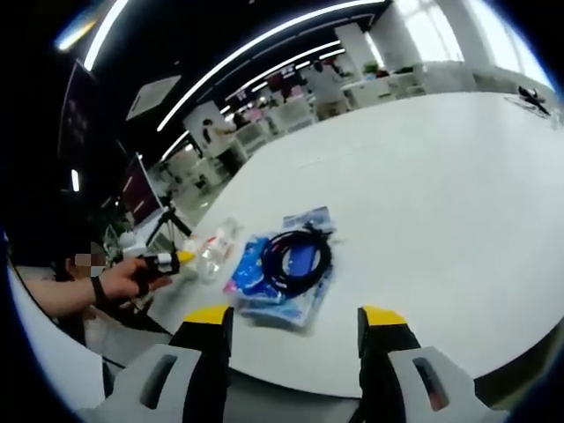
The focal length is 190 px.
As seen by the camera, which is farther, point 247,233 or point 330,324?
point 247,233

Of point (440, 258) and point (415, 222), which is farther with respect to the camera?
point (415, 222)

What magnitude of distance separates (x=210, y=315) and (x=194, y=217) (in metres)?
3.492

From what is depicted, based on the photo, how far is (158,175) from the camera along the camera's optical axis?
13.403ft

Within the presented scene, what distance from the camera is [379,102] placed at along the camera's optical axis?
2.455m

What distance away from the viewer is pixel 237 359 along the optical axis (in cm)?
21.2

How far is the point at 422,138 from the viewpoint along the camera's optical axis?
15.43 inches

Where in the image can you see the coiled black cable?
(297, 256)

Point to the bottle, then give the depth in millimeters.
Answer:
(213, 248), 398 millimeters

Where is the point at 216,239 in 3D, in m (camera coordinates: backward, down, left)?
(-0.407, 0.047, 0.173)

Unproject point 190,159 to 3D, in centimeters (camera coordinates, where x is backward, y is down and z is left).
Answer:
(-420.8, -158.9, 263.4)

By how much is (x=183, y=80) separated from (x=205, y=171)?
89.74 inches

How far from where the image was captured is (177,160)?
414.0 cm

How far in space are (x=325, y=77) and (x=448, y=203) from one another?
2.801 metres

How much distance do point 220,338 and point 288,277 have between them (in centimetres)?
20.0

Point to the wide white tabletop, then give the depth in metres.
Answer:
(441, 176), 0.272 metres

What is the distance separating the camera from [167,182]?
13.846 ft

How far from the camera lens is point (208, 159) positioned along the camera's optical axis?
11.520 ft

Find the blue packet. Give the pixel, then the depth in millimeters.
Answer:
[264, 284], 275 millimeters

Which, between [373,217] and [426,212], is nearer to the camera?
[426,212]

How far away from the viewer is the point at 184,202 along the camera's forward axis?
4.135 metres
